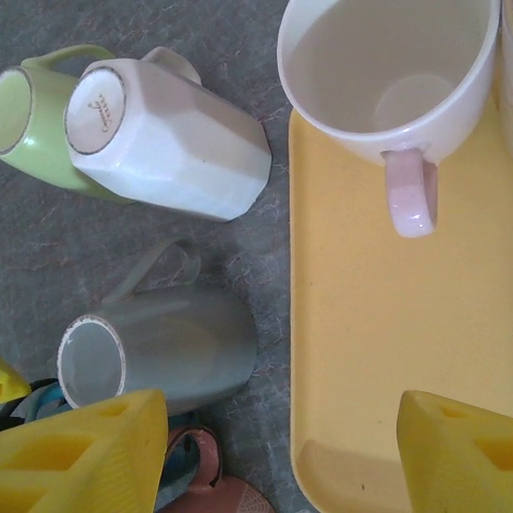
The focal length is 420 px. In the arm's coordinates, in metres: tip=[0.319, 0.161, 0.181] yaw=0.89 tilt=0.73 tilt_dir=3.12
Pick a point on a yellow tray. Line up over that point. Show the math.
Yellow tray: pixel (449, 321)
Spot straight below the gripper: (422, 341)
Offset right in the image ≈ 0.015 m
Offset up in the image ≈ 0.012 m
Image right, in the arm's axes = (cos(yaw), sin(yaw)) = (cos(0.89), sin(0.89)) = (0.629, 0.777)
Image up, in the arm's axes = (-sin(yaw), cos(yaw)) = (-0.777, 0.629)
Move = offset right * image right + offset up * image up = 0.015 * (0.629, 0.777) + 0.012 * (-0.777, 0.629) = (0.000, 0.019) m
Target = tip + move = (0.319, 0.161) + (0.000, 0.019) = (0.319, 0.180) m
Distance to move = sqrt(0.000^2 + 0.019^2) = 0.019 m
Lined up to begin with (within 0.02 m)? 0.019 < 0.02, so yes
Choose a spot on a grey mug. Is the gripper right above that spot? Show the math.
Grey mug: pixel (166, 347)
Spot straight below the gripper: (422, 341)
Offset right in the image ≈ -0.119 m
Offset up in the image ≈ -0.002 m
Image right, in the arm's axes = (cos(yaw), sin(yaw)) = (cos(0.89), sin(0.89)) = (0.629, 0.777)
Image up, in the arm's axes = (-sin(yaw), cos(yaw)) = (-0.777, 0.629)
Move = offset right * image right + offset up * image up = -0.119 * (0.629, 0.777) + (-0.002) * (-0.777, 0.629) = (-0.073, -0.094) m
Target = tip + move = (0.319, 0.161) + (-0.073, -0.094) = (0.246, 0.067) m
Distance to move = sqrt((-0.073)^2 + (-0.094)^2) = 0.119 m
Lined up (within 0.02 m)? 0.119 >= 0.02, so no
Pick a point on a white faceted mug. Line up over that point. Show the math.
White faceted mug: pixel (166, 134)
Spot straight below the gripper: (422, 341)
Offset right in the image ≈ -0.103 m
Offset up in the image ≈ 0.107 m
Image right, in the arm's axes = (cos(yaw), sin(yaw)) = (cos(0.89), sin(0.89)) = (0.629, 0.777)
Image up, in the arm's axes = (-sin(yaw), cos(yaw)) = (-0.777, 0.629)
Move = offset right * image right + offset up * image up = -0.103 * (0.629, 0.777) + 0.107 * (-0.777, 0.629) = (-0.148, -0.013) m
Target = tip + move = (0.319, 0.161) + (-0.148, -0.013) = (0.171, 0.148) m
Distance to move = sqrt((-0.148)^2 + (-0.013)^2) = 0.149 m
Lined up to begin with (within 0.02 m)? 0.149 >= 0.02, so no
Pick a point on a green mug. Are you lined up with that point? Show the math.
Green mug: pixel (27, 118)
Spot straight below the gripper: (422, 341)
Offset right in the image ≈ -0.206 m
Offset up in the image ≈ 0.133 m
Image right, in the arm's axes = (cos(yaw), sin(yaw)) = (cos(0.89), sin(0.89)) = (0.629, 0.777)
Image up, in the arm's axes = (-sin(yaw), cos(yaw)) = (-0.777, 0.629)
Move = offset right * image right + offset up * image up = -0.206 * (0.629, 0.777) + 0.133 * (-0.777, 0.629) = (-0.233, -0.076) m
Target = tip + move = (0.319, 0.161) + (-0.233, -0.076) = (0.086, 0.085) m
Distance to move = sqrt((-0.233)^2 + (-0.076)^2) = 0.245 m
Lined up (within 0.02 m)? 0.245 >= 0.02, so no
